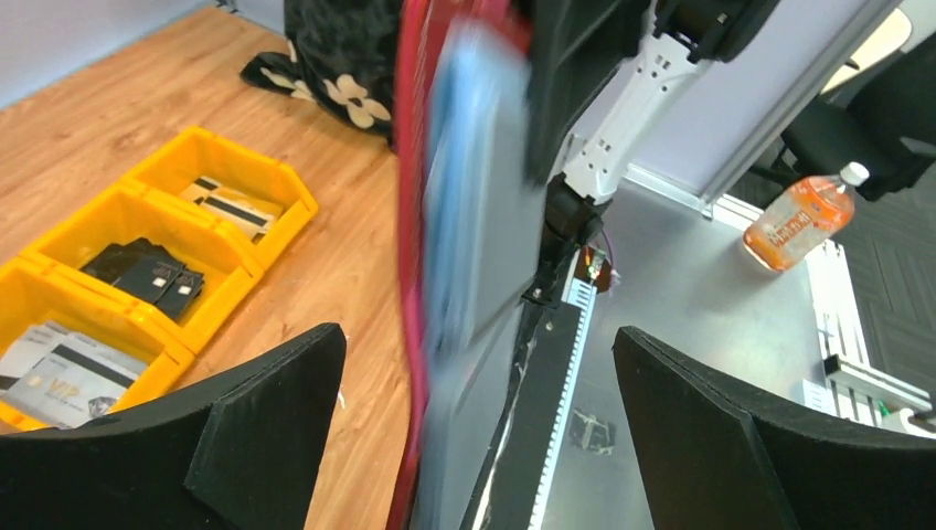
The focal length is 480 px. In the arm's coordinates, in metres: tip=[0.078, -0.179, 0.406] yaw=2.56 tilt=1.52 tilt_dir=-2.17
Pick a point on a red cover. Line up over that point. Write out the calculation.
Red cover: pixel (417, 74)
Spot straight below the gripper: (474, 329)
Offset right in the picture ≈ -0.028 m
Offset up in the picture ≈ 0.008 m
Picture right, in the arm's axes = (cos(yaw), sin(yaw)) = (cos(2.56), sin(2.56)) = (-0.836, 0.549)
Picture up, in the arm's axes = (-sin(yaw), cos(yaw)) = (-0.549, -0.836)
Move = offset right × picture right + offset up × picture up = -0.028 × (-0.836, 0.549) + 0.008 × (-0.549, -0.836) = (0.019, -0.022) m
New position = tip + move = (0.078, -0.179) + (0.019, -0.022) = (0.097, -0.201) m
Distance to move = √(0.019² + (-0.022)²) = 0.029 m
Lined up already (within 0.02 m)? 0.029 ≥ 0.02, so no
